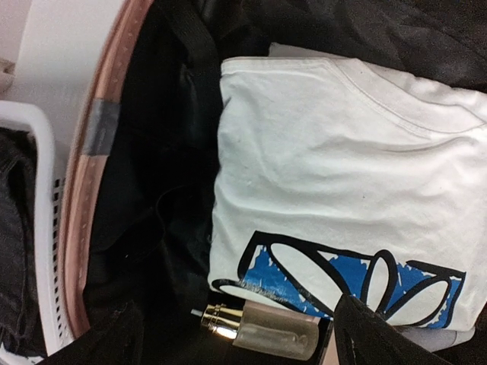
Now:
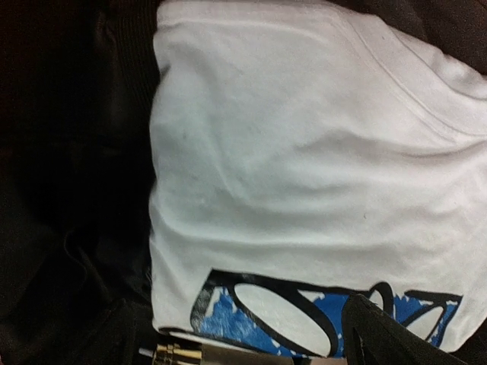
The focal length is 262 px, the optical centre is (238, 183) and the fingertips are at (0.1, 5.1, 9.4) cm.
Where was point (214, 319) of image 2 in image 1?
[255, 271]
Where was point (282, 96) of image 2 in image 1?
[298, 115]
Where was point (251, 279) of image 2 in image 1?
[283, 239]
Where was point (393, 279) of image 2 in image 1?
[393, 248]
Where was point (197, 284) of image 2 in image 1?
[244, 241]
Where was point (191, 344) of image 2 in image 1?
[235, 302]
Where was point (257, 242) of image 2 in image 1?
[287, 213]
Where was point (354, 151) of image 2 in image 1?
[350, 150]
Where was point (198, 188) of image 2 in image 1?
[247, 174]
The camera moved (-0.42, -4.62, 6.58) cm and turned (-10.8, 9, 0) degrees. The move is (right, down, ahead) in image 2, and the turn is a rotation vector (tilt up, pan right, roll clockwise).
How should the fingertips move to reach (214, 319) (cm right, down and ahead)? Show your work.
Match in image 1: (255, 271)
Lens distortion: too large to triangulate
Depth by eye ≈ 13.2 cm
Right of the camera ≈ -1.3 cm
Down from the camera ≈ 7.6 cm
Offset = (right, down, depth) - fingertips = (-1.3, 7.6, 13.2) - (0.1, 5.1, 9.4) = (-1.4, 2.5, 3.8) cm
Between the fingers? no
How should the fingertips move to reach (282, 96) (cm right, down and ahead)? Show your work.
Match in image 1: (298, 115)
Lens distortion: small
Without the rotation = (298, 115) rotated by (10.8, -9, 0) degrees = (258, 61)
Parallax in y = 61 - 96 = -35 px
Pixels from centre = 61 - 183 = -122 px
Depth = (focal length · move down - pixels from centre · move ahead) / parallax = (262 · (-4.62) - (-122) · 6.58) / (-35) = (-1210.44 - (-802.76)) / (-35) = -407.68 / (-35) = 11.6 cm
Right of the camera ≈ 2.0 cm
Down from the camera ≈ -4.0 cm
Offset = (right, down, depth) - fingertips = (2.0, -4.0, 11.6) - (0.1, 5.1, 9.4) = (1.9, -9.1, 2.2) cm
Between the fingers? no
